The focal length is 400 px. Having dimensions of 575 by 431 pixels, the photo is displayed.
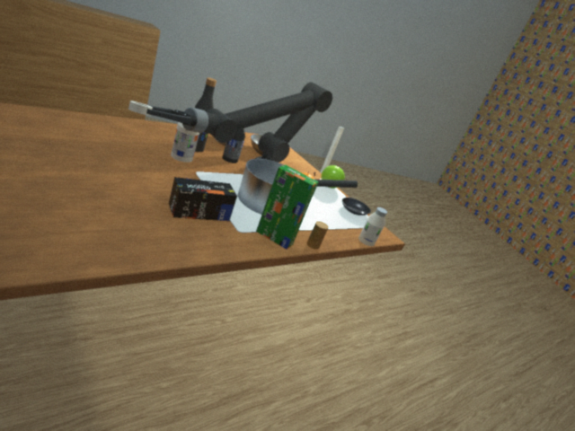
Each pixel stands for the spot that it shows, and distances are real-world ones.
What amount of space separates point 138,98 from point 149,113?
1.682 m

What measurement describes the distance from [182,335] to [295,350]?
50.9 cm

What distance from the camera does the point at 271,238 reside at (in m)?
0.985

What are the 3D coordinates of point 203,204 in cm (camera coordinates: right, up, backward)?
(-19.6, 2.6, -94.3)

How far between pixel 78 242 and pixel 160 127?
72.8 centimetres

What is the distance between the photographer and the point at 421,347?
2.173 metres

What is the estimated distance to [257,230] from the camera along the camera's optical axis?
99.7 centimetres

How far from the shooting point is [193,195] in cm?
91.9

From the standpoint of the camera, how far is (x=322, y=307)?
2.181 meters

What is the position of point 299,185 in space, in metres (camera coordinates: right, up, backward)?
(0.027, 0.068, -0.910)

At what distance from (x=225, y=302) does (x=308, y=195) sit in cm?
120.8

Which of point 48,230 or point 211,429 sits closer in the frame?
point 48,230

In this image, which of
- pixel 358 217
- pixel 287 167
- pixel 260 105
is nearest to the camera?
pixel 287 167

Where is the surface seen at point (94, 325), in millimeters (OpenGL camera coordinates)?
(-765, -437, -1600)

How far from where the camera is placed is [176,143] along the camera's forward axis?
1.189 m

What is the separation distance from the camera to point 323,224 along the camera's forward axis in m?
1.017

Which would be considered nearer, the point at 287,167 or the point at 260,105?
the point at 287,167

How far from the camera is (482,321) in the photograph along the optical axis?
2.605 m

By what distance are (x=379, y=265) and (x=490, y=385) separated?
3.205 feet

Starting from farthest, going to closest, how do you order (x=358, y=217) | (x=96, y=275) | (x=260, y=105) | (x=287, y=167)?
(x=358, y=217), (x=260, y=105), (x=287, y=167), (x=96, y=275)

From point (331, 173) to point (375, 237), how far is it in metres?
0.331

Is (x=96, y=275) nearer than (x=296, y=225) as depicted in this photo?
Yes

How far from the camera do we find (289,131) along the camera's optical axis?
50.74 inches
